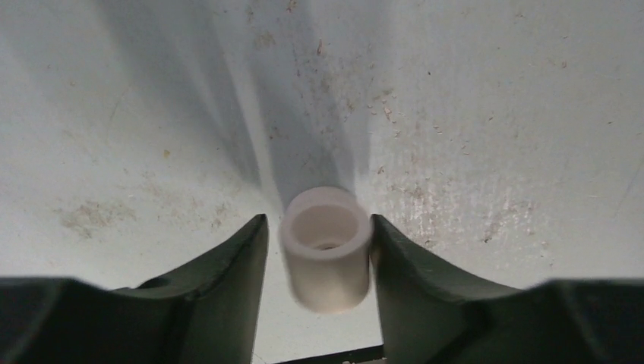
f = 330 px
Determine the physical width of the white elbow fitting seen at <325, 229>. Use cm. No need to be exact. 4 cm
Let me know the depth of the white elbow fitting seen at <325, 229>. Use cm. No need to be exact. 15 cm
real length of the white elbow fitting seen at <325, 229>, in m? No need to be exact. 0.06 m
